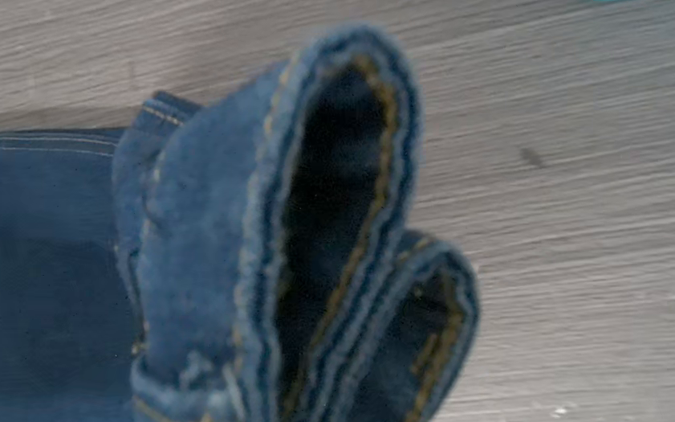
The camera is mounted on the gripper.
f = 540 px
farthest of pixel <372, 38> and pixel <657, 141>: Pixel <657, 141>
range to pixel <525, 19>: 28.2 cm
camera-to-pixel <576, 96> distance: 27.9 cm
distance from pixel <525, 19> to pixel <95, 145>: 22.4 cm
depth reading for pixel <473, 73>: 28.2 cm
estimated depth of pixel <599, 181>: 27.6 cm
camera depth of pixel <95, 145>: 28.1 cm
